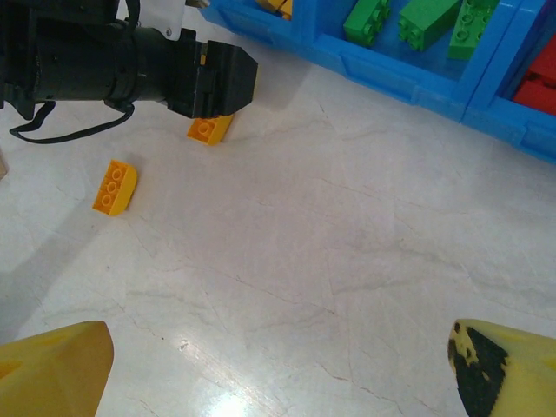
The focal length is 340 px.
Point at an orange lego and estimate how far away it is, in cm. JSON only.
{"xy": [118, 184], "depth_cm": 40.1}
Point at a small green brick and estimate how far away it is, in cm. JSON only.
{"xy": [426, 19], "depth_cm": 29.5}
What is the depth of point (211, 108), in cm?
30.0
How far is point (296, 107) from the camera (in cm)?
36.0
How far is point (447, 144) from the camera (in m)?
0.30
